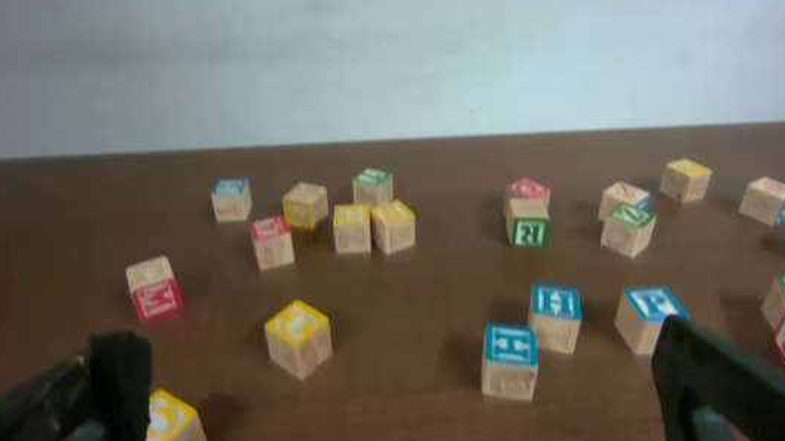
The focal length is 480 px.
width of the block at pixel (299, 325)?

4.6cm

